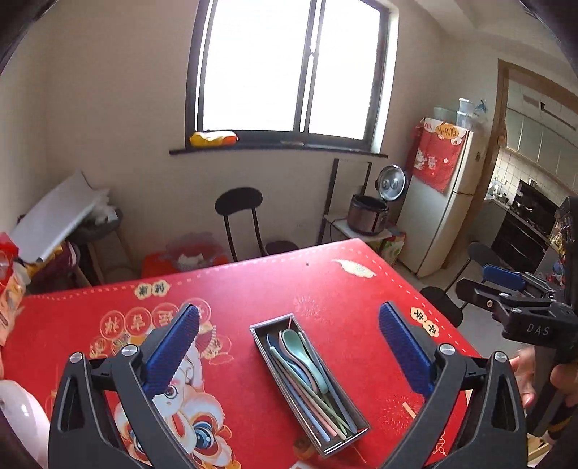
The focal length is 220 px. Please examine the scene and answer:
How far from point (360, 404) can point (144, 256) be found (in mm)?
1318

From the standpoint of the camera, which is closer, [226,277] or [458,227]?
[226,277]

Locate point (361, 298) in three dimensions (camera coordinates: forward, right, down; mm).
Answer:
(553, 195, 154)

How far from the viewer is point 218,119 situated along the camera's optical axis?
1.097 m

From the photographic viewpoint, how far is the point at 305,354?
1.257 ft

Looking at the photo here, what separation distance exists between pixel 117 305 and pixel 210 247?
0.866m

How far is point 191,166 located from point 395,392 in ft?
4.045

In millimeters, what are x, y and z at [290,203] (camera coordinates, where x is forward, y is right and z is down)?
(1467, 20, -244)

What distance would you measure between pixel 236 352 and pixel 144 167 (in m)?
1.020

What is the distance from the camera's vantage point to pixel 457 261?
2112 mm

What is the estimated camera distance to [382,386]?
0.342m

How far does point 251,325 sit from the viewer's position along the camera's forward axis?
1.347 ft

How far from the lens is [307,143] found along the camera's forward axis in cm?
140.4

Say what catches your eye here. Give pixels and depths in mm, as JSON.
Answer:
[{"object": "black chair", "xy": [240, 200], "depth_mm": 1012}, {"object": "long metal tray", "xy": [260, 337], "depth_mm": 416}, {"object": "white fridge", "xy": [441, 201], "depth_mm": 1437}, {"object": "rice cooker", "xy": [369, 212], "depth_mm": 1337}]

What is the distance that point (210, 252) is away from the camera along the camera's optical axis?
1.255 metres

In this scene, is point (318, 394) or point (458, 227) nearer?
point (318, 394)

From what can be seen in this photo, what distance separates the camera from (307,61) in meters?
1.072

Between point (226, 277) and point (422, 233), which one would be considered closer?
point (226, 277)
